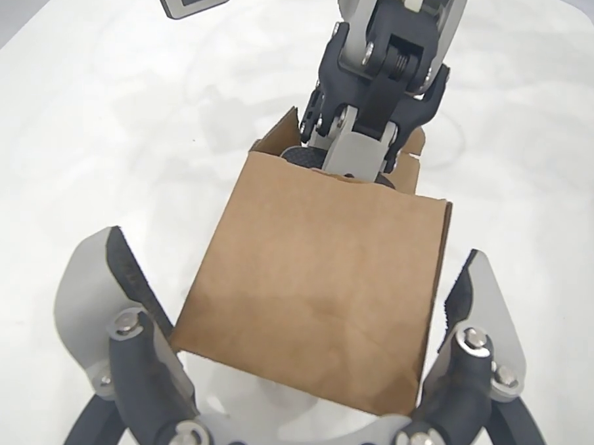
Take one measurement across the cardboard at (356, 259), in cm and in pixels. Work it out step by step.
Physical span: about 8.2 cm
Endpoints: (221, 217), (437, 285)
Apparent span = sqrt((437 - 221)^2 + (285 - 217)^2) = 226 px
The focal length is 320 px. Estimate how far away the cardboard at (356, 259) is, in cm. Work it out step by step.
Distance = focal length * physical span / apparent span = 320 * 8.2 / 226 = 11.6 cm
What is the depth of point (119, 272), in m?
0.092
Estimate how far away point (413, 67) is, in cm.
10.5
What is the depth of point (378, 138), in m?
0.121
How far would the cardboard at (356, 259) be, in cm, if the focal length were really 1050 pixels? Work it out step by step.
Distance = focal length * physical span / apparent span = 1050 * 8.2 / 226 = 38.1 cm
